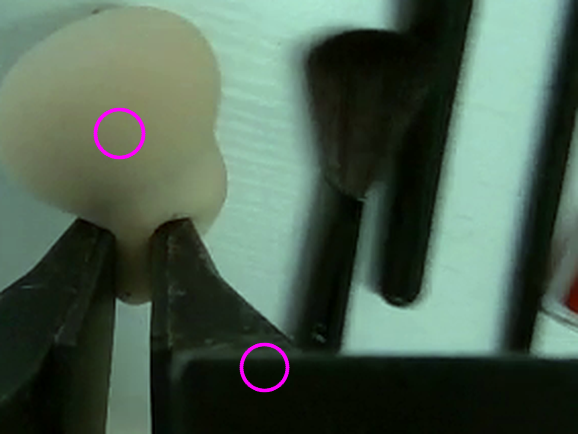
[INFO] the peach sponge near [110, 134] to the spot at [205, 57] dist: 1 inch
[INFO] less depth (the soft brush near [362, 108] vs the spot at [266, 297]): The soft brush near [362, 108]
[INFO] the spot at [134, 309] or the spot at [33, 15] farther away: The spot at [134, 309]
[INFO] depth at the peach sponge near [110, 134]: 6 inches
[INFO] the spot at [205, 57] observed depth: 6 inches
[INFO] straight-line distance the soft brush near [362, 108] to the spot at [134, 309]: 3 inches
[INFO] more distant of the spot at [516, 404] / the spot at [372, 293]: The spot at [372, 293]
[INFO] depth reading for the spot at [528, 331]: 8 inches
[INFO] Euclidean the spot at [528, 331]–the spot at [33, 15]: 5 inches
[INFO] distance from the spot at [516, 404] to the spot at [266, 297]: 6 inches
